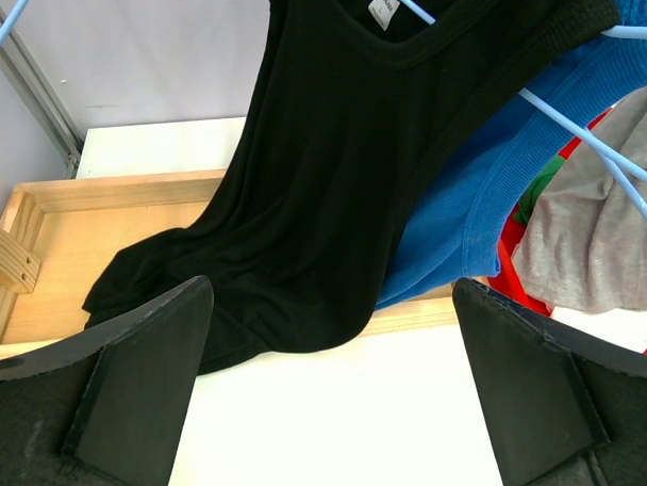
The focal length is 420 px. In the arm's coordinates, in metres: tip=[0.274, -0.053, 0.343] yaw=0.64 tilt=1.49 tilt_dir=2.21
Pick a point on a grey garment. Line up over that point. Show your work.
Grey garment: pixel (590, 257)
Where the gripper would land: (323, 444)
Gap right in the image: about 0.279 m
Gap up in the image: about 0.167 m
Image right, in the arm's axes = (cos(yaw), sin(yaw)) = (cos(0.64), sin(0.64)) = (0.802, 0.597)
Image up, in the arm's axes = (-sin(yaw), cos(yaw)) = (-0.597, 0.802)
Move = gap right * image right + gap up * image up = 0.279 * (0.802, 0.597) + 0.167 * (-0.597, 0.802) = (0.124, 0.300) m
Target = tip + move = (0.274, -0.053) + (0.124, 0.300) = (0.398, 0.247) m
Distance to move = sqrt(0.124^2 + 0.300^2) = 0.325 m
Lined up before moving (within 0.02 m)? 0.325 >= 0.02, so no
